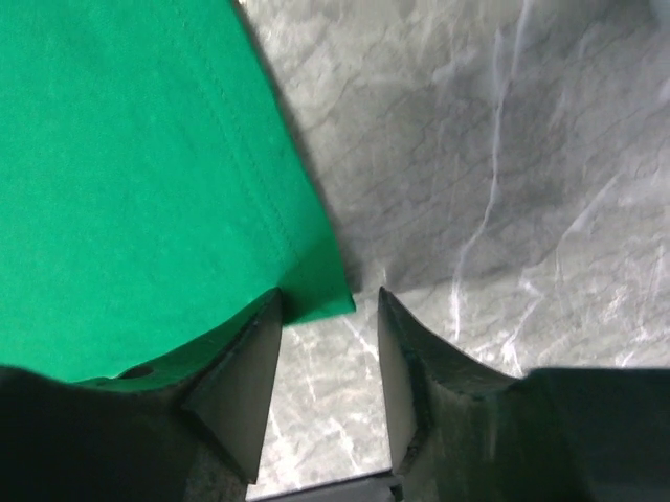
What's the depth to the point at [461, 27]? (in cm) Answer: 10.6 cm
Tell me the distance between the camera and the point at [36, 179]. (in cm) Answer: 13.9 cm
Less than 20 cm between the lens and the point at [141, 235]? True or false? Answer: True
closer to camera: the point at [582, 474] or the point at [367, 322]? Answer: The point at [582, 474]
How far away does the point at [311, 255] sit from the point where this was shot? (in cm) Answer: 14.9 cm
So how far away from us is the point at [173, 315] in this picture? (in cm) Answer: 16.9 cm
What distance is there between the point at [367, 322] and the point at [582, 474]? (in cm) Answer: 13.8 cm
